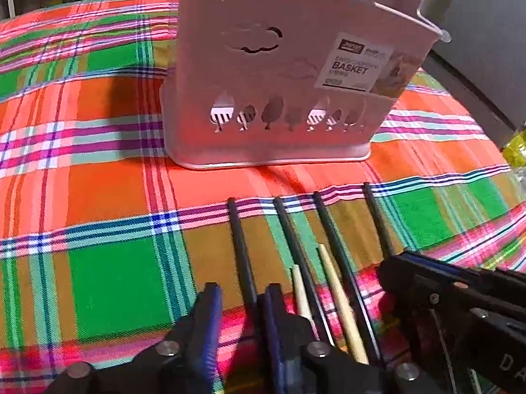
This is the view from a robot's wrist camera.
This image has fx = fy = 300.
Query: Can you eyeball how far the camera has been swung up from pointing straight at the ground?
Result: approx. 38 deg
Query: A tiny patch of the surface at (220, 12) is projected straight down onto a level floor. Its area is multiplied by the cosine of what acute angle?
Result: approx. 88 deg
